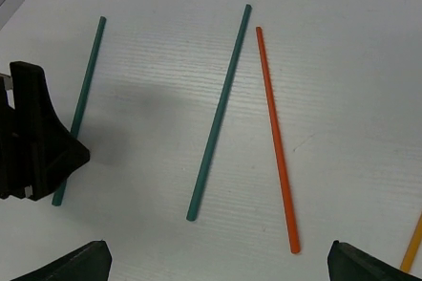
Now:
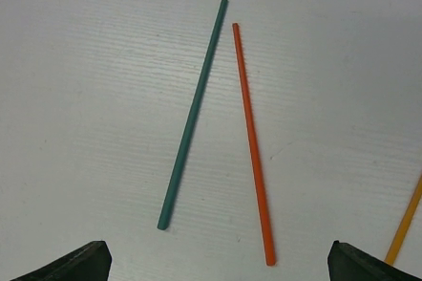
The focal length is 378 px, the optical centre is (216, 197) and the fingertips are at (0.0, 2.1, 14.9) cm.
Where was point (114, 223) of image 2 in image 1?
[146, 215]
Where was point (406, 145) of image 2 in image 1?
out of view
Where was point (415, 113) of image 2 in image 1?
out of view
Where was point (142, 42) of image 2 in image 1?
[173, 48]
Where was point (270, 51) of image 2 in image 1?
[292, 50]
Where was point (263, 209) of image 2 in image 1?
[287, 199]
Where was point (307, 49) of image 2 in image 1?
[327, 47]
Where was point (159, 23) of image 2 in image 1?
[189, 30]
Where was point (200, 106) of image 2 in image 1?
[227, 104]
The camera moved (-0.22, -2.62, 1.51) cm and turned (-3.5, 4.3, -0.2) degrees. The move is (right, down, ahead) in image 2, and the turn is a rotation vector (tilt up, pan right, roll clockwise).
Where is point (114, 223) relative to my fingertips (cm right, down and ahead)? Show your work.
Same point in image 1: (146, 215)
Lens distortion: small
Without the rotation = (146, 215) rotated by (3.5, -4.3, 0.2) degrees = (116, 192)
Parallax in y = 192 − 223 = -31 px
Pixels from centre = 192 − 197 = -5 px
Depth = (focal length × move down − pixels from centre × move ahead) ÷ parallax = (378 × (-2.62) − (-5) × 1.51) ÷ (-31) = (-990.36 − (-7.55)) ÷ (-31) = -982.81 ÷ (-31) = 31.7 cm
Right of the camera = (x − centre x) × depth ÷ focal length = (114 − 216) × 31.7 ÷ 378 = -8.6 cm
Down from the camera = (y − centre y) × depth ÷ focal length = (223 − 197) × 31.7 ÷ 378 = 2.2 cm
From the fingertips = (right, down, depth) − fingertips = (-8.6, 2.2, 31.7) − (0.0, 2.1, 14.9) = (-8.6, 0.1, 16.8) cm
Between the fingers? no
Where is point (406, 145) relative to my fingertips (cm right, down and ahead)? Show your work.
Same point in image 1: out of view, so can't triangulate
Depth by eye ≈ 26.5 cm
Right of the camera ≈ 13.5 cm
Down from the camera ≈ -3.6 cm
From the fingertips = (right, down, depth) − fingertips = (13.5, -3.6, 26.5) − (0.0, 2.1, 14.9) = (13.5, -5.7, 11.6) cm
Between the fingers? no
